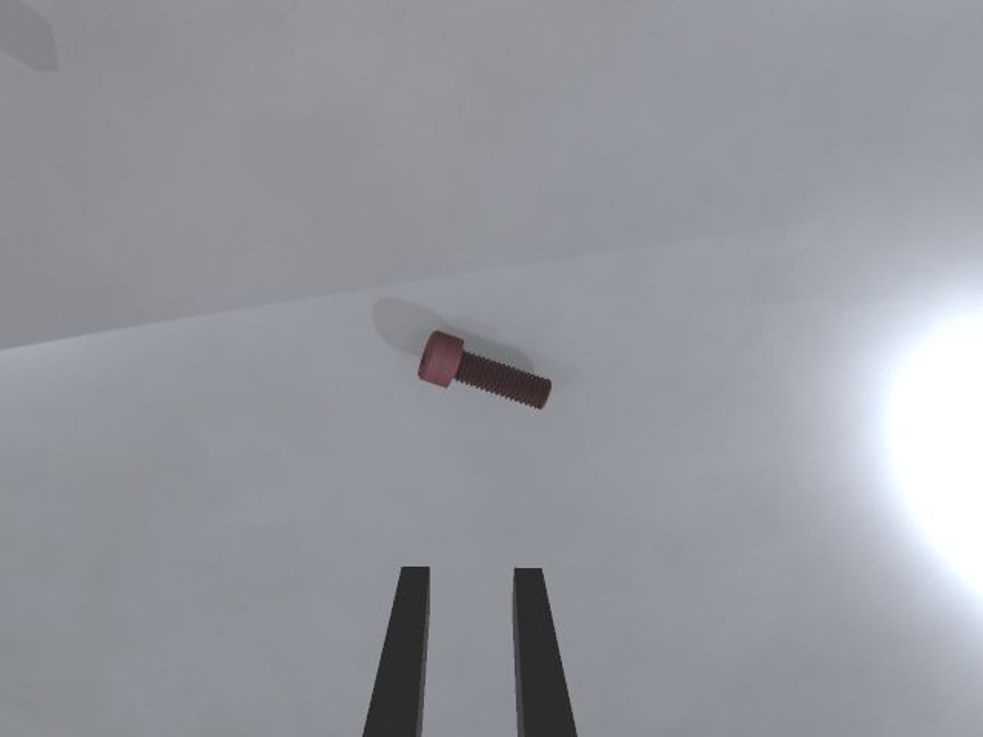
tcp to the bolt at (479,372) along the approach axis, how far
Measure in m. 0.094 m.
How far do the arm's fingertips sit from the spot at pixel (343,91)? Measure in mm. 134 mm.
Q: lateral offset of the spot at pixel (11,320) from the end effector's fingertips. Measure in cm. 13.6 cm to the left.
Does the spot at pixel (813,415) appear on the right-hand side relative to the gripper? Yes.
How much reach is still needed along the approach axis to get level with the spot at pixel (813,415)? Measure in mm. 107 mm.
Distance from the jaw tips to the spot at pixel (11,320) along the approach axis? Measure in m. 0.103 m.
